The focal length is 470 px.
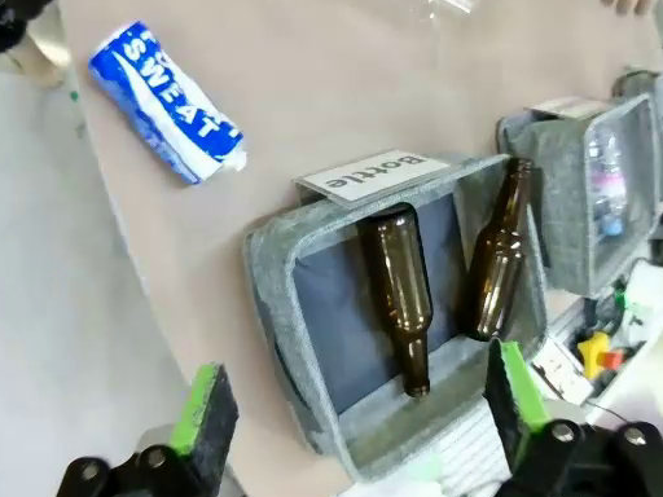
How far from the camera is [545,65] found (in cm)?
59.4

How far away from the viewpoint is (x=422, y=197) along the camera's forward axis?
46.9 cm

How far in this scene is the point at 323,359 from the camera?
0.424 meters

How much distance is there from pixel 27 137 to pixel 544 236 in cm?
113.6

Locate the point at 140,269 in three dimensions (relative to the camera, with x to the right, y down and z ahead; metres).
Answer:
(-0.147, 0.017, 0.342)

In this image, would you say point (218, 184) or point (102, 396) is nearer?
point (218, 184)

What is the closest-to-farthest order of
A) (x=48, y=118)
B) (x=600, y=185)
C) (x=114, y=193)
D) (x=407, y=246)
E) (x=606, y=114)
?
(x=114, y=193)
(x=407, y=246)
(x=606, y=114)
(x=600, y=185)
(x=48, y=118)

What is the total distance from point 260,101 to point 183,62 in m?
0.075

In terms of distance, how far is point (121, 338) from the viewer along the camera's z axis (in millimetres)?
1119

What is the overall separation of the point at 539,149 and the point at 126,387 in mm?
1114

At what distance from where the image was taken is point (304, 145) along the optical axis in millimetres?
409

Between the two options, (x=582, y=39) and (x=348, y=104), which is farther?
(x=582, y=39)

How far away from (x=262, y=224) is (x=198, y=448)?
0.977 feet

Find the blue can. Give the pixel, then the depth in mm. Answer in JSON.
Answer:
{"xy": [167, 119], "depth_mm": 304}

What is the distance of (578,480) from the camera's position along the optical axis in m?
0.086

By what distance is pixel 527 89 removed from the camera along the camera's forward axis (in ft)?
1.866

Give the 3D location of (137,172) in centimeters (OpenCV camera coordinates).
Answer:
(-14.9, -5.8, 33.7)

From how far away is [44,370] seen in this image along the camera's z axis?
1.013 m
